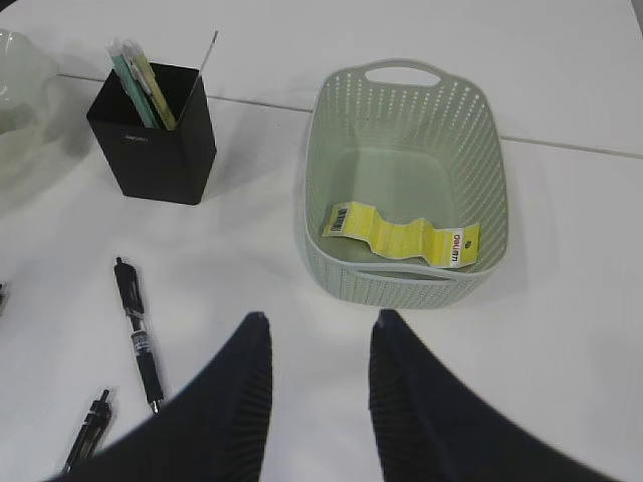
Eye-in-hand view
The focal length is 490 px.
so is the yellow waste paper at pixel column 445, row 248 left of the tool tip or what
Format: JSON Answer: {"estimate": false}
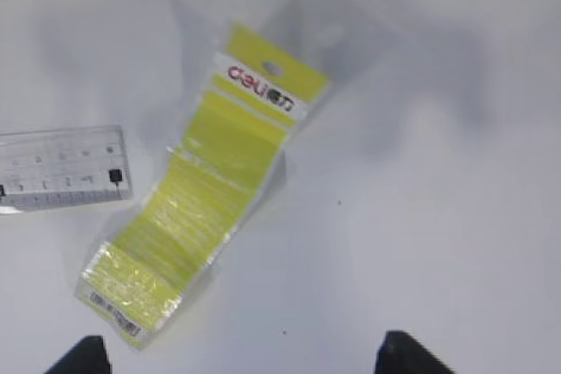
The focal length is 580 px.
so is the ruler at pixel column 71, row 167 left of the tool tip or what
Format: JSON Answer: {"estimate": true}
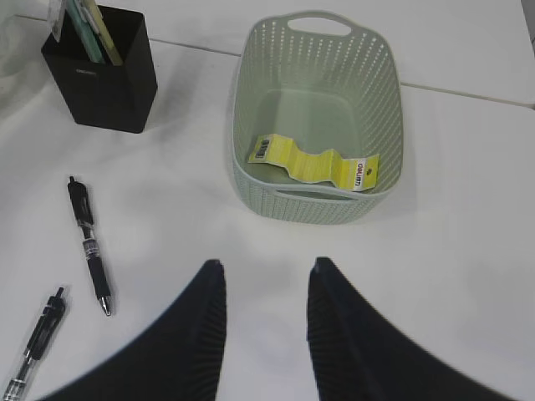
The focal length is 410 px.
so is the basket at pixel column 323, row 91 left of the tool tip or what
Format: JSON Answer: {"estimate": false}
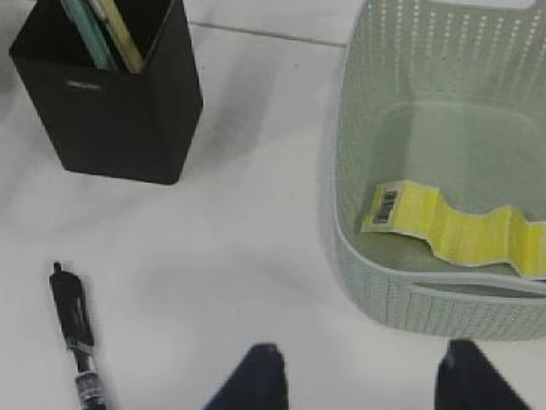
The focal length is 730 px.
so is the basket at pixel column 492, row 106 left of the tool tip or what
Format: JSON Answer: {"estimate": false}
